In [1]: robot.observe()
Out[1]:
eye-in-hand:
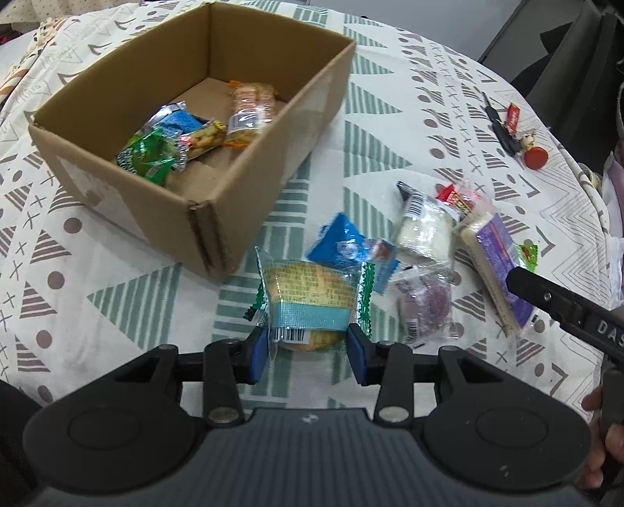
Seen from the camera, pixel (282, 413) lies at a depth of 2.4 inches.
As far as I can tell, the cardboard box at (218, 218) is 4.6 inches from the camera.
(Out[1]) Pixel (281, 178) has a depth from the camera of 7.3 inches.
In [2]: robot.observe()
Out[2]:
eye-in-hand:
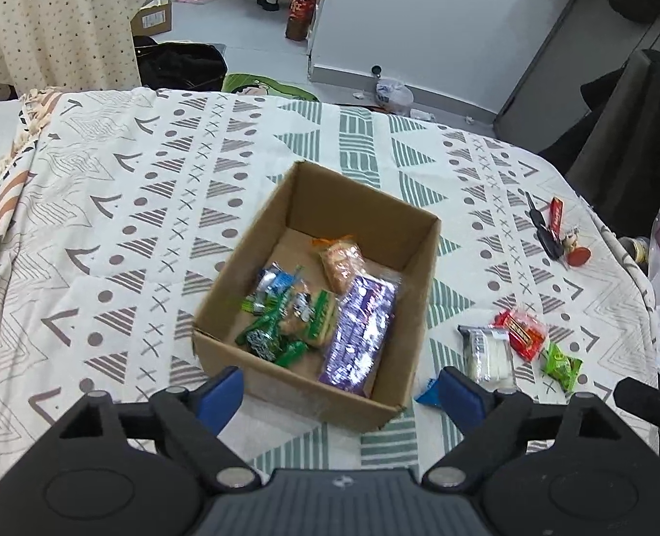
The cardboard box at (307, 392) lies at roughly 9.3 inches from the camera.
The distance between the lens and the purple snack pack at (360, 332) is 12.3 inches.
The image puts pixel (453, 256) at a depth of 17.7 inches.
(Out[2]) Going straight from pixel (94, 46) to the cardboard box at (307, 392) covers 32.4 inches.
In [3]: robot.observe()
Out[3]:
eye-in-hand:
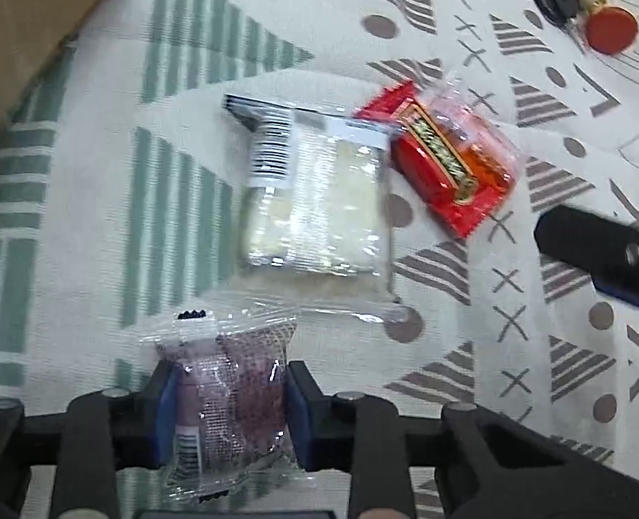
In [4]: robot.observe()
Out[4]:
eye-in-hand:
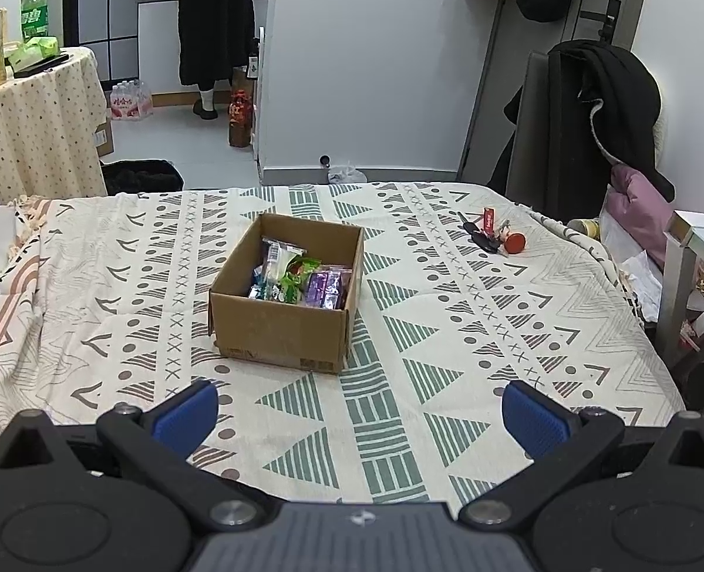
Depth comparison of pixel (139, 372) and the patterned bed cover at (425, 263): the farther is the patterned bed cover at (425, 263).
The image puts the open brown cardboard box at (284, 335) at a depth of 18.9 inches.
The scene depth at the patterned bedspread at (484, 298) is 26.4 inches.
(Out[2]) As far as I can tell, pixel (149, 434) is 3.2 inches from the camera.
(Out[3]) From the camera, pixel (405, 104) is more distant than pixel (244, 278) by 1.4 inches.
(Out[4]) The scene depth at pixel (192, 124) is 93.0 inches.
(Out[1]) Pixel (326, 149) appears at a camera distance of 10.1 inches.
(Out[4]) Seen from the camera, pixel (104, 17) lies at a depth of 97.3 inches.
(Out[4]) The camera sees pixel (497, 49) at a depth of 63.9 inches.
